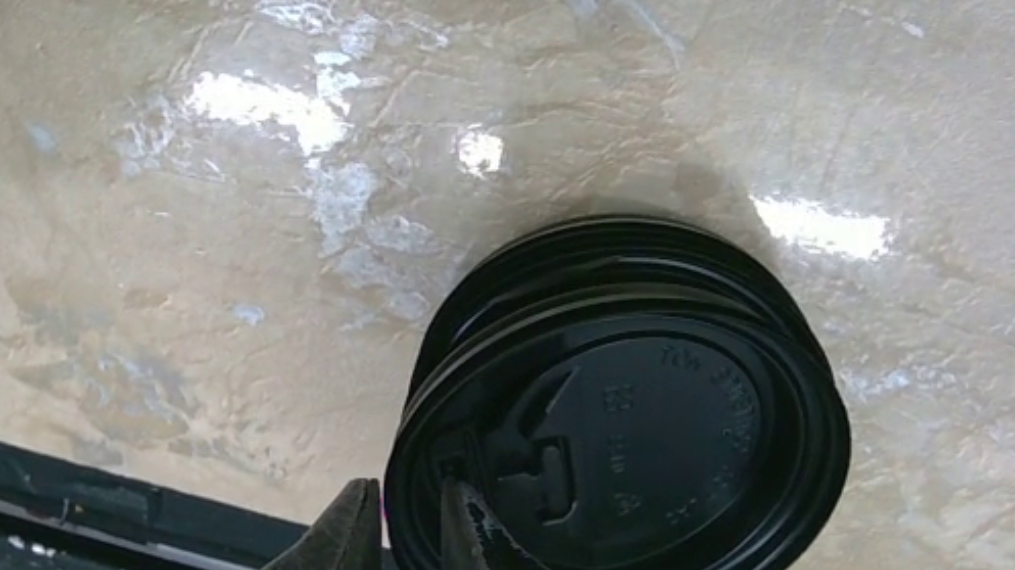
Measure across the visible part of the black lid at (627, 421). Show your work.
True span: about 8.9 cm
Edge pixels: (409, 398), (848, 445)
Apparent span = sqrt((848 - 409)^2 + (445 - 398)^2) = 442 px
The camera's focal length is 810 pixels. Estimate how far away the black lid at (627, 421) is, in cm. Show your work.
Depth = focal length * true span / apparent span = 810 * 8.9 / 442 = 16.3 cm
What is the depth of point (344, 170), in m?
0.196
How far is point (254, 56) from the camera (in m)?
0.187
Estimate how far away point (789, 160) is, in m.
0.173
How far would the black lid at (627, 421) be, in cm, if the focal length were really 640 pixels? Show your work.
Depth = focal length * true span / apparent span = 640 * 8.9 / 442 = 12.9 cm
